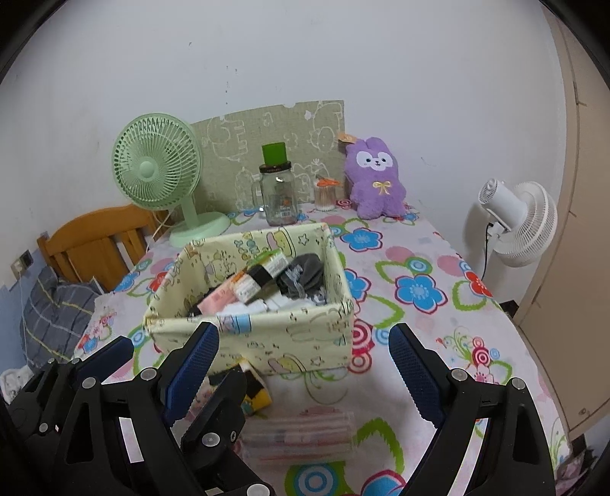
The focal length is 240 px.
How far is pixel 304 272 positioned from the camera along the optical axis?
0.27 metres

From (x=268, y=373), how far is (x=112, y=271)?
0.91m

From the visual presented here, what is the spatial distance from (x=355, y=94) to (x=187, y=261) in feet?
1.83

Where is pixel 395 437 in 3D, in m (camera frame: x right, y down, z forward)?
(0.083, 0.158, 0.156)

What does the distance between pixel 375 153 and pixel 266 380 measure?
0.53 m

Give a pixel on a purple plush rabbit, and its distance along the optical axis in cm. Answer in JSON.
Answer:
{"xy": [375, 179], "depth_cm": 49.1}

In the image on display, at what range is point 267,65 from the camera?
0.43m

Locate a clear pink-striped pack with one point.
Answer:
[300,432]

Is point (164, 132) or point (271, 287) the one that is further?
point (164, 132)

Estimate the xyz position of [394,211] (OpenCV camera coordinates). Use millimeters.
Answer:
(208, -115, 502)

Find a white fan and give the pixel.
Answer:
(514, 221)

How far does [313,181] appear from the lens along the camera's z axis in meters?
0.62

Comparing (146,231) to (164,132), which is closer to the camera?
(164,132)

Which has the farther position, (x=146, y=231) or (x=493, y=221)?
(x=146, y=231)

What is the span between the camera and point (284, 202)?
19.64 inches

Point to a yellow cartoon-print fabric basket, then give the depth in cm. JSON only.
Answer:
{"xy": [297, 335], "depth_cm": 18.6}

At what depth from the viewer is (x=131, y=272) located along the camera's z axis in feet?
1.46

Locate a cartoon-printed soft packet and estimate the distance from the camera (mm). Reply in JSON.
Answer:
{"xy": [256, 398], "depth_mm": 189}

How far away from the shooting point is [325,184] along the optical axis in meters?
0.51

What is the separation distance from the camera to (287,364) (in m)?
0.21

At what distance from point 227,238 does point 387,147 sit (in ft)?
1.55

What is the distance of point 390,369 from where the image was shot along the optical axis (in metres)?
0.22
